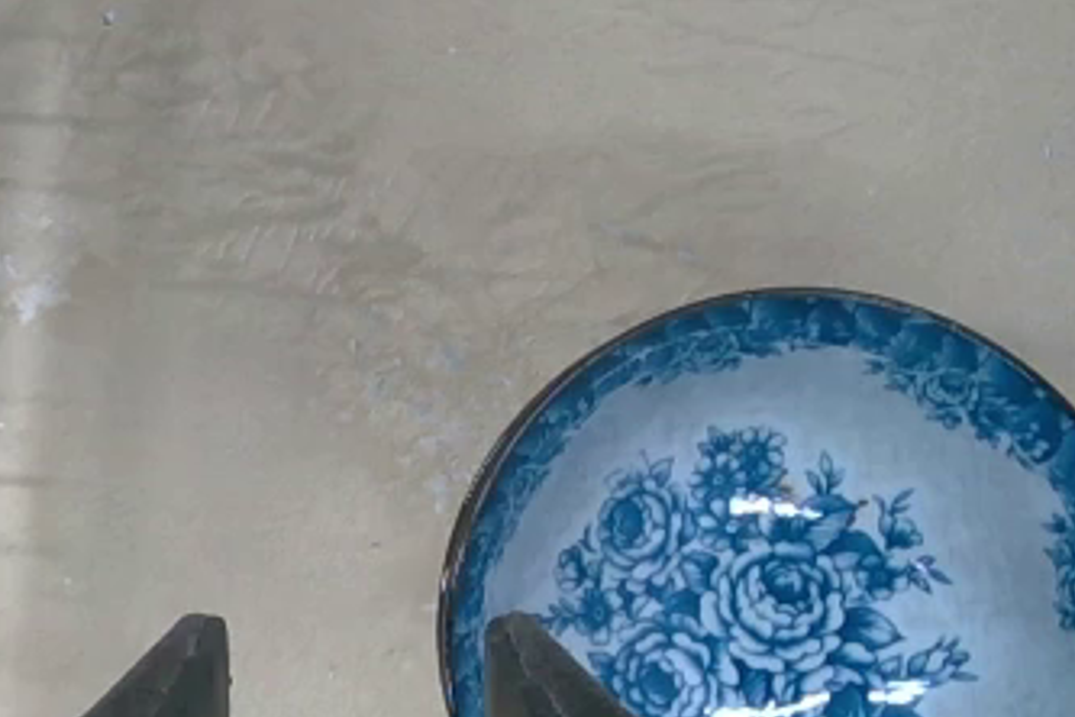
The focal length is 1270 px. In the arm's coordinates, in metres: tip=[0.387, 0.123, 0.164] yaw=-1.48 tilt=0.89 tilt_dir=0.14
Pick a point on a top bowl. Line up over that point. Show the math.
Top bowl: at (840, 550)
Going straight down, the gripper lands at: (404, 571)
Error right in the picture ~ 0.084 m
Error up in the picture ~ 0.006 m
Picture right, in the arm's axes = (cos(yaw), sin(yaw)) = (cos(-1.48), sin(-1.48)) = (0.091, -0.996)
Picture up, in the arm's axes = (-sin(yaw), cos(yaw)) = (0.996, 0.091)
Move = error right * picture right + error up * picture up = 0.084 * (0.091, -0.996) + 0.006 * (0.996, 0.091) = (0.014, -0.083) m
New position = tip + move = (0.387, 0.123) + (0.014, -0.083) = (0.401, 0.040) m
Length of the move = sqrt(0.014**2 + (-0.083)**2) = 0.084 m
Already lined up (within 0.02 m)? 0.084 >= 0.02, so no
